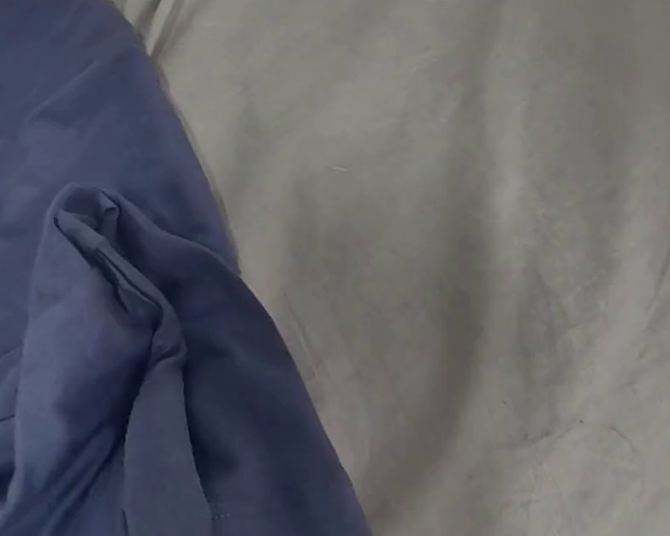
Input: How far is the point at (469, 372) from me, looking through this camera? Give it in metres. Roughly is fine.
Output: Somewhere near 0.17 m.
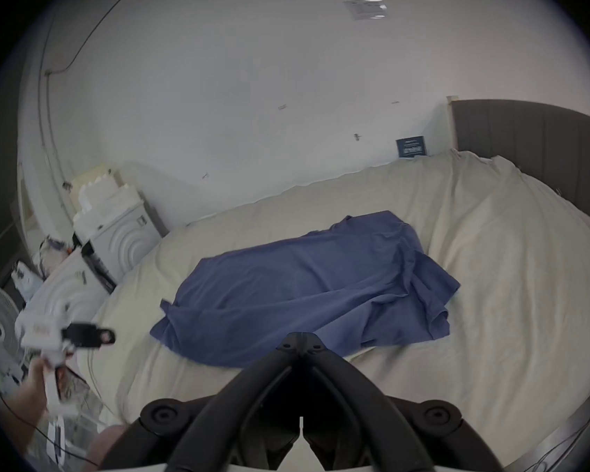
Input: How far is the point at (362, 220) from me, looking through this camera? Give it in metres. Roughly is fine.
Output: Somewhere near 0.48 m.
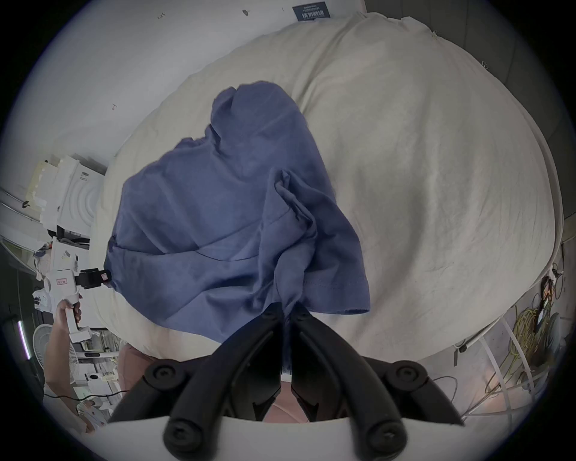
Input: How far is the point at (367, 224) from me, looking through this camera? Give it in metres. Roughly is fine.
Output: Somewhere near 0.16 m.
